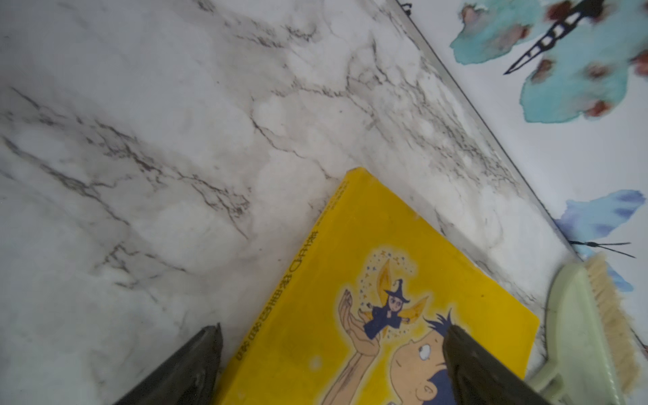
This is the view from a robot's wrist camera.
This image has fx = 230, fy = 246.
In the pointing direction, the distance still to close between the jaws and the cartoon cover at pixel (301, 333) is 8 millimetres.
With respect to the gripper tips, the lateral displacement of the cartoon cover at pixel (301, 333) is 12 millimetres to the left.
